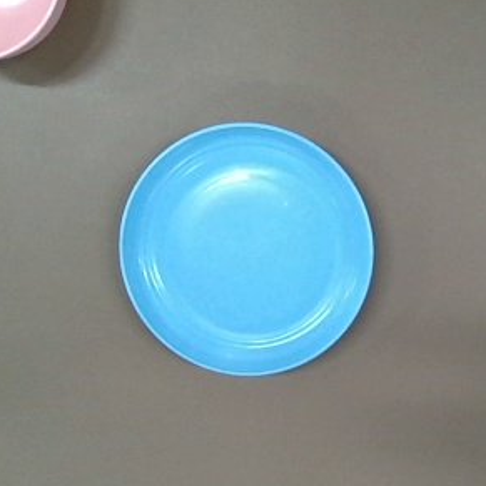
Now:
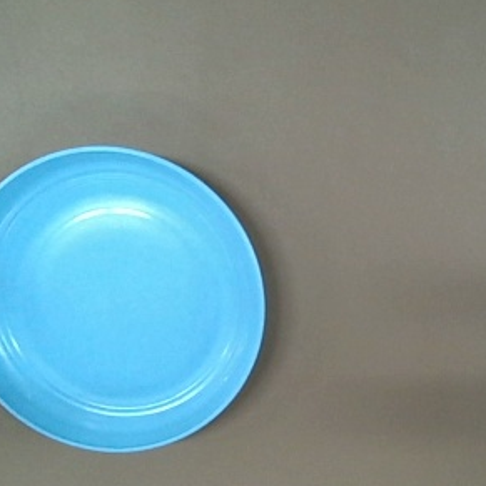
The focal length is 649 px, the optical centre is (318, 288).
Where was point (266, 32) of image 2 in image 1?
[399, 48]
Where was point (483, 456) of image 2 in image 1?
out of view
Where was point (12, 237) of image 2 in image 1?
[171, 189]
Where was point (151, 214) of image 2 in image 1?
[286, 183]
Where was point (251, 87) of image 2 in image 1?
[380, 90]
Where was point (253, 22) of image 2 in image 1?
[389, 38]
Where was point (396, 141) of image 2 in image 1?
out of view
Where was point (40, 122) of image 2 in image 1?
[206, 99]
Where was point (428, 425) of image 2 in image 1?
out of view
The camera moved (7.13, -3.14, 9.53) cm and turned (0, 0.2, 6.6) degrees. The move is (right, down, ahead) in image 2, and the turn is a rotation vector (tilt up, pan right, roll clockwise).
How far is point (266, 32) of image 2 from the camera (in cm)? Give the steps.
Same point in image 1: (399, 48)
Lens distortion: small
With the camera's turn undone = (399, 48) rotated by (0, -0.2, -6.6) degrees = (369, 40)
Disparity in x = 369 - 266 = 103 px
Pixels from centre = 369 - 318 = 51 px
Depth = (focal length × move right - pixels from centre × move ahead) / disparity = (649 × 7.13 - 51 × 9.53) / 103 = (4627.37 - 486.03) / 103 = 4141.34 / 103 = 40.2 cm
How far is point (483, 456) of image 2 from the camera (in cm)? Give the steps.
Same point in image 1: out of view, so can't triangulate
Depth by eye ≈ 45.5 cm
